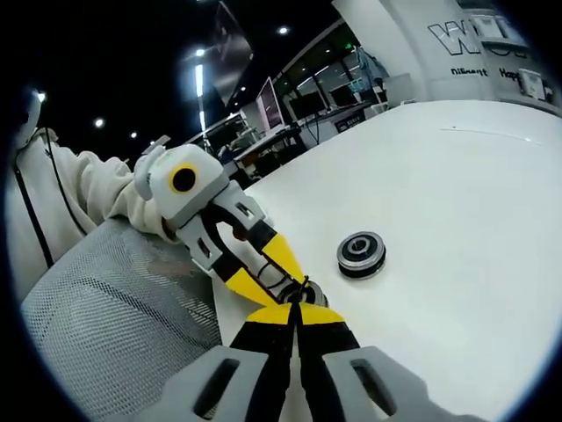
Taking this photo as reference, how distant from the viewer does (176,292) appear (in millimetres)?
202

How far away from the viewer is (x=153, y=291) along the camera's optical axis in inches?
6.69

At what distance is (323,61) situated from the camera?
2805mm

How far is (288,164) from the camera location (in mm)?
629

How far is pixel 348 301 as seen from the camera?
0.433ft

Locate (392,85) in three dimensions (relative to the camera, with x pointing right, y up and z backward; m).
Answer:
(1.234, 1.545, -1.537)

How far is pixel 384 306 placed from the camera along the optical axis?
0.366ft

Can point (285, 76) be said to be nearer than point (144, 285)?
No

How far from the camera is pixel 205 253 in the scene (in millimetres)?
158

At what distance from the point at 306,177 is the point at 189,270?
12.51 inches

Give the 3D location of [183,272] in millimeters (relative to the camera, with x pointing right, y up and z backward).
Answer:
(-164, -86, -247)

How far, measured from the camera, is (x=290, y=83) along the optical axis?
12.249 ft

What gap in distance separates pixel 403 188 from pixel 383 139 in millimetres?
273

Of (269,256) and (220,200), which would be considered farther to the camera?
(220,200)

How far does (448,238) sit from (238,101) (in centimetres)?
531.1

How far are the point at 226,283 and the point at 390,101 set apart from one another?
2.510 meters

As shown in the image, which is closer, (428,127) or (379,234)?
(379,234)

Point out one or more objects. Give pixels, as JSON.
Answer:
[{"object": "thin black rubber ring", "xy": [295, 287]}]
